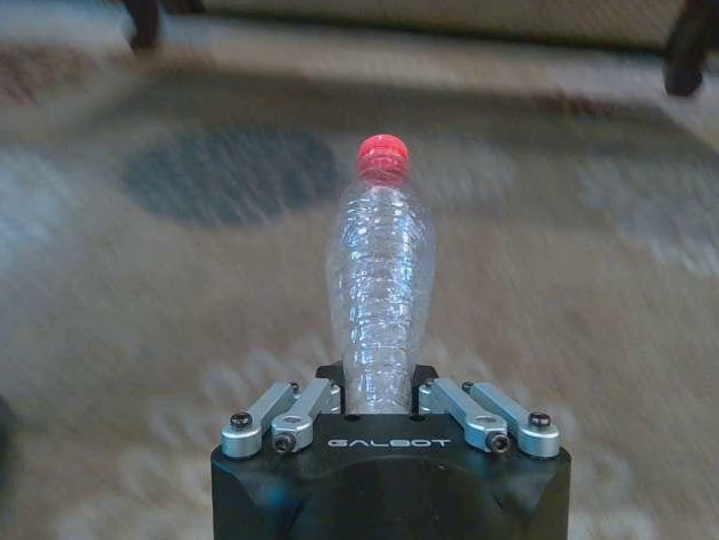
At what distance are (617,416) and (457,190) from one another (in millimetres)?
386

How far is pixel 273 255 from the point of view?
52.8 centimetres

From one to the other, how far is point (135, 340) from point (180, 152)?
1.347 feet

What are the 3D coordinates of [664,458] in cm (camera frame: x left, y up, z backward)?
(-24.4, -15.1, -35.6)

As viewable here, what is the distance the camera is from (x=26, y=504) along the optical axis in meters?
0.296

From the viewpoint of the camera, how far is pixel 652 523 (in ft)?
1.043

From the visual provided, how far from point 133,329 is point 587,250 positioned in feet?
1.772

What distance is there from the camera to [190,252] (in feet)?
1.718

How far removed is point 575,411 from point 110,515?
1.208 feet

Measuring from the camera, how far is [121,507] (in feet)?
0.984

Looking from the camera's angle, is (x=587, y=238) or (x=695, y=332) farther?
(x=587, y=238)

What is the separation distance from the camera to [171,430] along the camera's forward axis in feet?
1.144

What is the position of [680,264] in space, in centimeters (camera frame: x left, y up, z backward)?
(-40.4, 0.6, -56.2)

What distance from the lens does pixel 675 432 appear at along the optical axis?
14.75 inches

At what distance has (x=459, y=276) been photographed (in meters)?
0.518

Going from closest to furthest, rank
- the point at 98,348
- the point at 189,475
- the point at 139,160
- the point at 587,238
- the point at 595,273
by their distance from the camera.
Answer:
the point at 189,475 → the point at 98,348 → the point at 595,273 → the point at 587,238 → the point at 139,160

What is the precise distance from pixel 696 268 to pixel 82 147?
2.968 feet

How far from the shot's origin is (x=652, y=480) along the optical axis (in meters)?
0.342

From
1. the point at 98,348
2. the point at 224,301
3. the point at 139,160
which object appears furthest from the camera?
the point at 139,160

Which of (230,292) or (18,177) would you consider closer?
(230,292)

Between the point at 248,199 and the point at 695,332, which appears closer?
the point at 695,332

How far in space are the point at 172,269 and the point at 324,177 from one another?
27.9cm

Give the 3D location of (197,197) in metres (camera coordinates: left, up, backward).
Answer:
(0.227, 0.101, -0.620)
